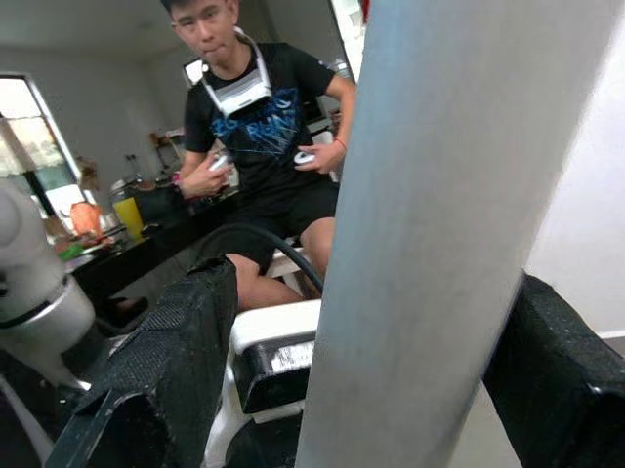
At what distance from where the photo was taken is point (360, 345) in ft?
0.240

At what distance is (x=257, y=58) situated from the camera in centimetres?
100.1

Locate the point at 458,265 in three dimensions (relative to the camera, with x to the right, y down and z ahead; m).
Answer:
(0.024, 0.006, 0.063)

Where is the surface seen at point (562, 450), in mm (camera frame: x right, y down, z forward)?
(41, 36, 63)

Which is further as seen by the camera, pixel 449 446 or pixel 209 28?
pixel 209 28

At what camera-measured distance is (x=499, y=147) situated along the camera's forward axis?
0.057 metres

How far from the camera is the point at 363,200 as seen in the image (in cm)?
6.5

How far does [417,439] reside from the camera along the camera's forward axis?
2.89 inches

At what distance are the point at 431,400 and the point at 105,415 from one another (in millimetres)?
54

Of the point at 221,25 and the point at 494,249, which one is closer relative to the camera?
the point at 494,249

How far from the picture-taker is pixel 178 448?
66mm

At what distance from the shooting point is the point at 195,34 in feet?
3.179

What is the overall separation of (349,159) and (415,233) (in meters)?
0.017

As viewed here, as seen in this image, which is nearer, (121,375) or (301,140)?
(121,375)

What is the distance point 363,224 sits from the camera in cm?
6.6

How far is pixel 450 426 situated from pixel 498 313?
0.024 metres
